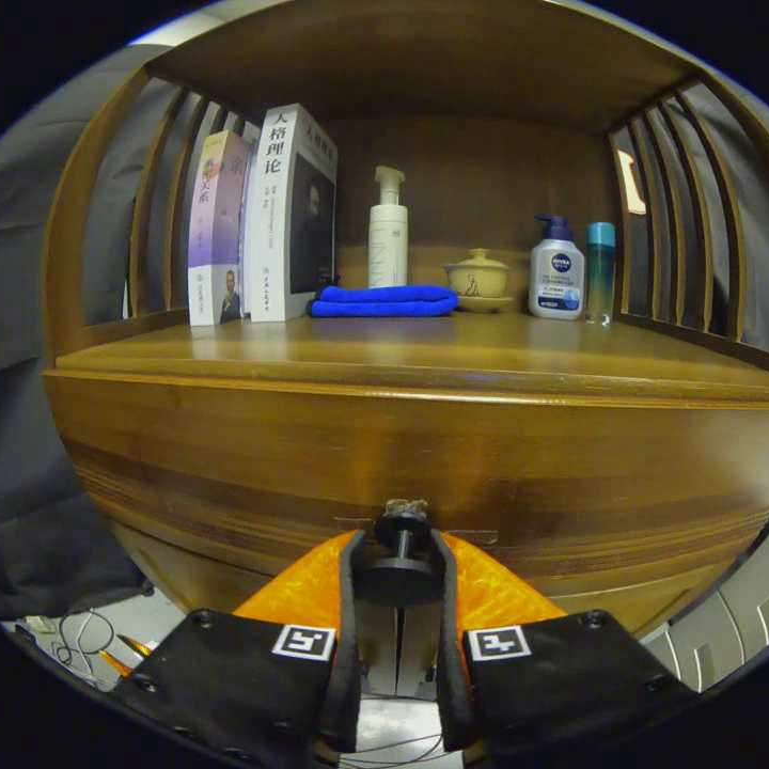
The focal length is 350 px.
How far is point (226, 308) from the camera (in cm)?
29.2
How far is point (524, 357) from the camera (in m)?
0.151
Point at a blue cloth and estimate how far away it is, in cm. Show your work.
Pixel: (383, 301)
Edge pixels: (312, 301), (458, 301)
Size in the image = 458 − 312 = 146 px
Actual size ≈ 13.3 cm
Depth = focal length × actual size ÷ size in the image = 350 × 13.3 ÷ 146 = 31.9 cm
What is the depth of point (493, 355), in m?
0.153
